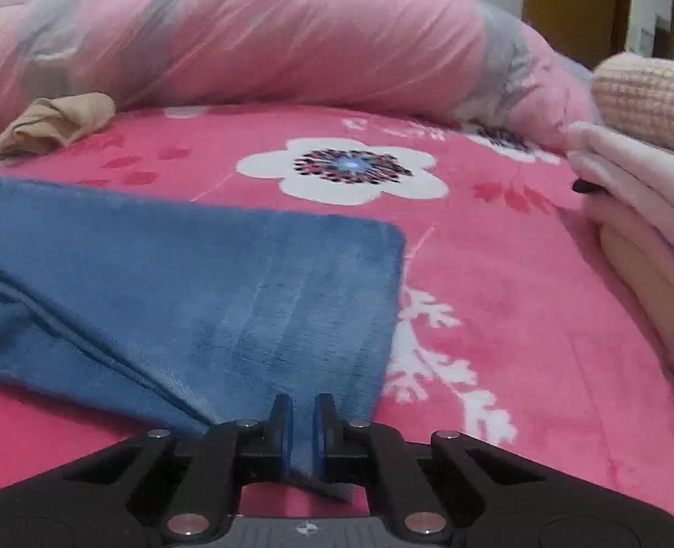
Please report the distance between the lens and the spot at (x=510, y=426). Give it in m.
Approximately 0.177 metres.
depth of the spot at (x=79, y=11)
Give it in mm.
Estimated at 528 millimetres.
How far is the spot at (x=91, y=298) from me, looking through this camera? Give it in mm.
Roughly 194 millimetres from the viewpoint.
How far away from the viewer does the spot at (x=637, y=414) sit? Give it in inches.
I'd say 7.5 inches.
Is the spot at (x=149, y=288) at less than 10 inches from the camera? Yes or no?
Yes.
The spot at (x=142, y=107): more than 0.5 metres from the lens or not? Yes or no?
Yes.
